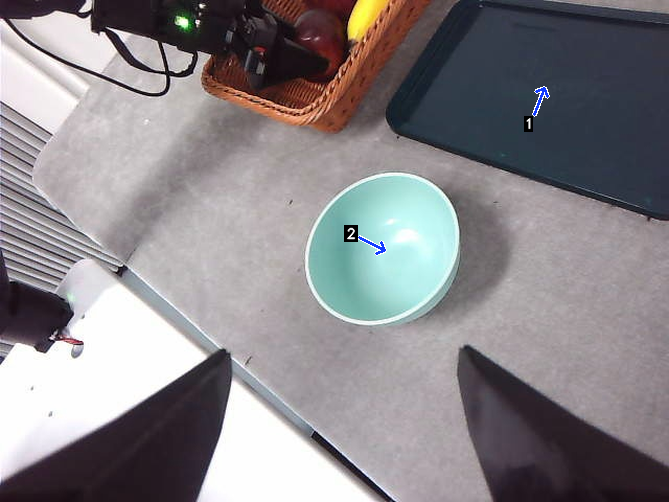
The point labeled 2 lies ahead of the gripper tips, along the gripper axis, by 26.0 cm.
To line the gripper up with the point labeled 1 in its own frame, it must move 5.5 cm up.
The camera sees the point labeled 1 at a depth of 39.2 cm.
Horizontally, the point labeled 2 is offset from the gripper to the right.
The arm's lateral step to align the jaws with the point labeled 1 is 16.6 cm to the right.
